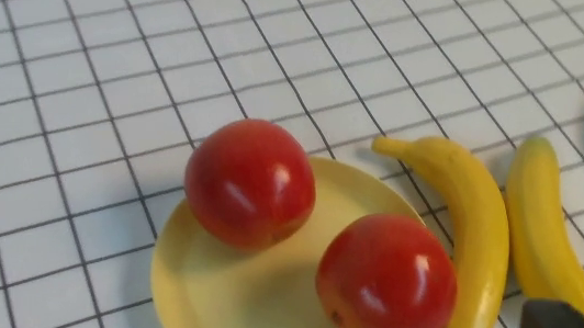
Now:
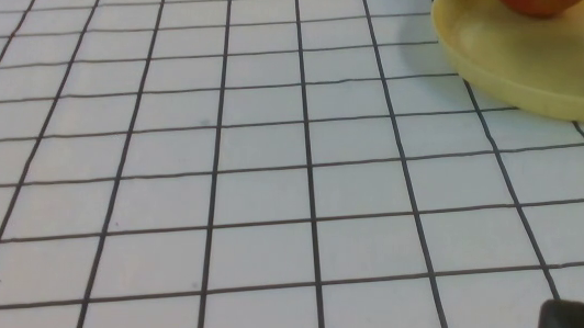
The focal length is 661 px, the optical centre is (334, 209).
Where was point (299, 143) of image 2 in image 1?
out of view
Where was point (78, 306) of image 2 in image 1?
out of view
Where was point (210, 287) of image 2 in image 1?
out of view
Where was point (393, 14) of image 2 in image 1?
[111, 255]
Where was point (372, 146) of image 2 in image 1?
out of view
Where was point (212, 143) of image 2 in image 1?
out of view
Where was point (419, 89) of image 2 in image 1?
out of view
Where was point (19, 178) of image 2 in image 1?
out of view
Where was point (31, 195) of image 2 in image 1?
out of view
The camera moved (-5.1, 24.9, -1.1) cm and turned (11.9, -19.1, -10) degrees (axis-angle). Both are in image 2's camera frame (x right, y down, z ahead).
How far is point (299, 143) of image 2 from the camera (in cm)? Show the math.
Same point in image 1: out of view, so can't triangulate
Depth ≈ 36.3 cm
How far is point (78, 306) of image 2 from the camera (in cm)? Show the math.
Same point in image 1: out of view, so can't triangulate
Depth ≈ 28.4 cm
